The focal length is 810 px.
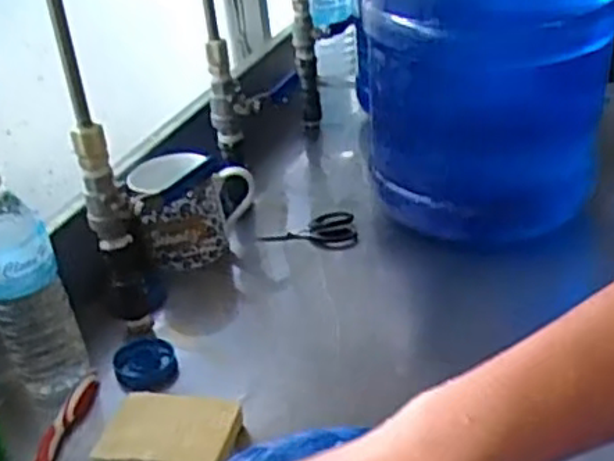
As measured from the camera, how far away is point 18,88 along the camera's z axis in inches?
33.52

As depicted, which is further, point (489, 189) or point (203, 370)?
point (489, 189)

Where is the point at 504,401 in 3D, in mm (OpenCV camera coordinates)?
(78, 67, 307)

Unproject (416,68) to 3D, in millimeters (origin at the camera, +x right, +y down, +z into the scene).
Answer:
(109, -158, 820)

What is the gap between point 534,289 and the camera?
818 millimetres

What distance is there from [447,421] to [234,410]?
0.35 meters

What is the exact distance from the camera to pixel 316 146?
3.825ft

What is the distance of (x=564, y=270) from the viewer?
0.83 m

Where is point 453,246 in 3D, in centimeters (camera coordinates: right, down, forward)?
(15.3, 1.7, 83.8)

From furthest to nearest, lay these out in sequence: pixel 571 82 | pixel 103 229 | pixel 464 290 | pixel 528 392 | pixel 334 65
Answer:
1. pixel 334 65
2. pixel 571 82
3. pixel 464 290
4. pixel 103 229
5. pixel 528 392

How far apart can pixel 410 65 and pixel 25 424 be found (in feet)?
1.63

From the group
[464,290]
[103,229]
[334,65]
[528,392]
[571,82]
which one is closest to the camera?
[528,392]

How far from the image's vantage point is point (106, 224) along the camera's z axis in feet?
2.34

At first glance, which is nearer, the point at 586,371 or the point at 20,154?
the point at 586,371

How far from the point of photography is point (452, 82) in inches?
34.36

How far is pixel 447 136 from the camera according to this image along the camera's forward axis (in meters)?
0.89

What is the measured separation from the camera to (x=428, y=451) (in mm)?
301

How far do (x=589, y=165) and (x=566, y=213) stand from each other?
6.4cm

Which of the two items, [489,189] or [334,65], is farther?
[334,65]

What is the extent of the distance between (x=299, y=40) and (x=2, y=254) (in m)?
0.59

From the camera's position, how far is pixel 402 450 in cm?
30.8

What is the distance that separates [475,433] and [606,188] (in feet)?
2.01

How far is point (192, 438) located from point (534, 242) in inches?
16.56
